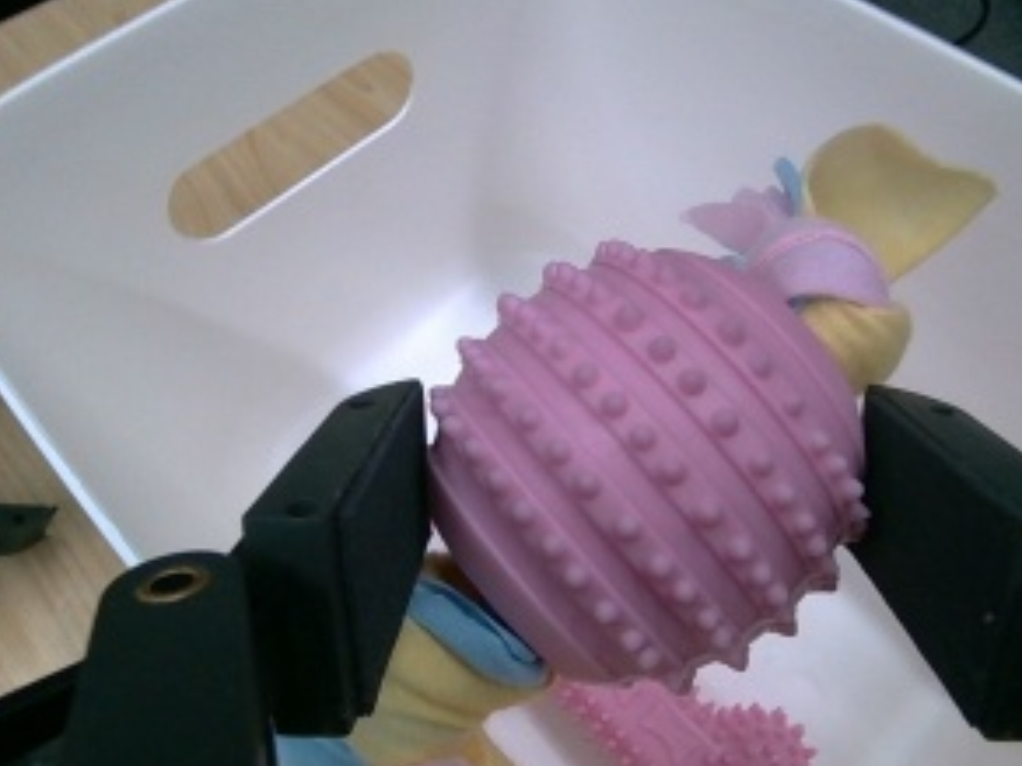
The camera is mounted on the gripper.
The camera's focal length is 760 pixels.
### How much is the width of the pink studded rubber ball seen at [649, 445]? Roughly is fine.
0.05 metres.

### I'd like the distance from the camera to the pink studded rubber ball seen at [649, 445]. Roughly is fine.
0.08 metres.

